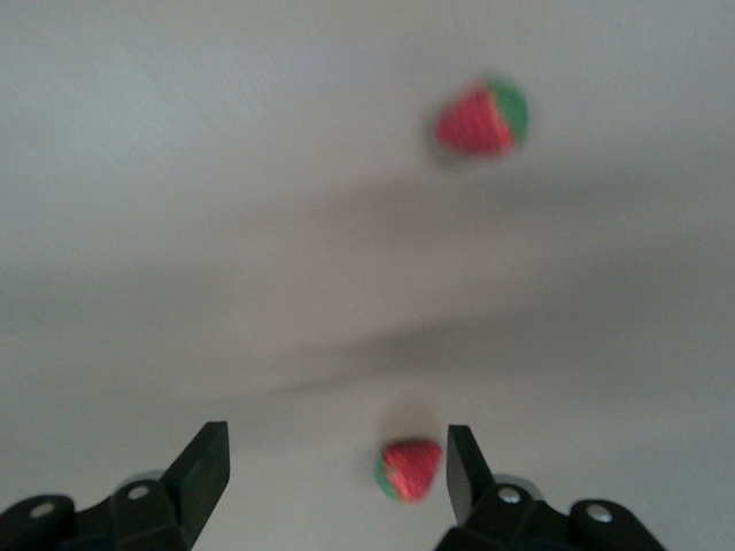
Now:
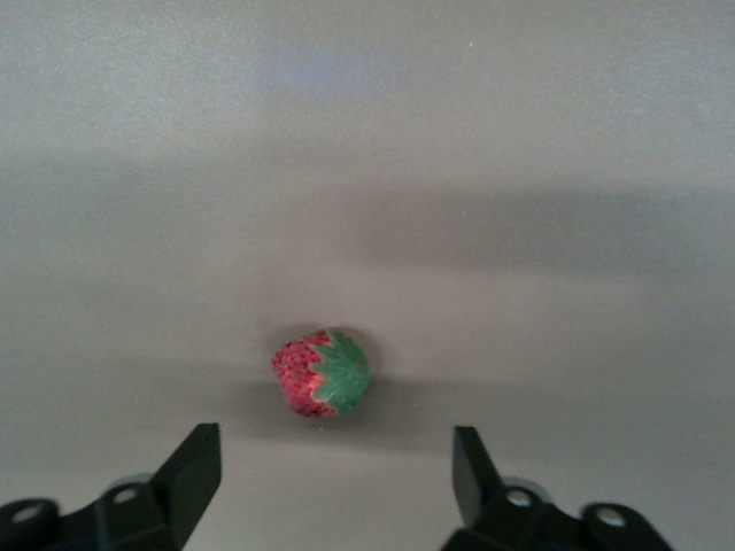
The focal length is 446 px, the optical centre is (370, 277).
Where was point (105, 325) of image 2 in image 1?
[275, 146]
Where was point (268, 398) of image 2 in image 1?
[428, 179]
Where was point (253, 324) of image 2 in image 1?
[404, 107]
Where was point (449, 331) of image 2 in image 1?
[575, 65]
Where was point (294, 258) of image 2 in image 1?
[430, 32]
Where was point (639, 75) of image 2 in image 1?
out of view
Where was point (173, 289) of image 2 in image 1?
[330, 93]
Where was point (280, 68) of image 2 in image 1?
out of view
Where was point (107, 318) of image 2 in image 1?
[276, 139]
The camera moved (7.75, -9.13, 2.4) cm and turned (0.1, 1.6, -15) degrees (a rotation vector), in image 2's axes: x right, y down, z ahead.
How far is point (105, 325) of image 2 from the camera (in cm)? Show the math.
Match in image 1: (275, 146)
Lens distortion: small
Without the rotation = (275, 146) rotated by (-0.1, -1.6, 15) degrees = (299, 124)
Parallax in y = 124 - 325 = -201 px
Pixels from centre = 124 - 277 = -153 px
Depth = (focal length × move down - pixels from centre × move ahead) / parallax = (446 × (-9.13) - (-153) × 2.4) / (-201) = (-4071.98 - (-367.2)) / (-201) = -3704.78 / (-201) = 18.4 cm
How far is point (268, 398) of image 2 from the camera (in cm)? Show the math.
Match in image 1: (428, 179)
Lens distortion: small
Without the rotation = (428, 179) rotated by (-0.1, -1.6, 15) degrees = (439, 197)
Parallax in y = 197 - 398 = -201 px
Pixels from centre = 197 - 277 = -80 px
Depth = (focal length × move down - pixels from centre × move ahead) / parallax = (446 × (-9.13) - (-80) × 2.4) / (-201) = (-4071.98 - (-192)) / (-201) = -3879.98 / (-201) = 19.3 cm
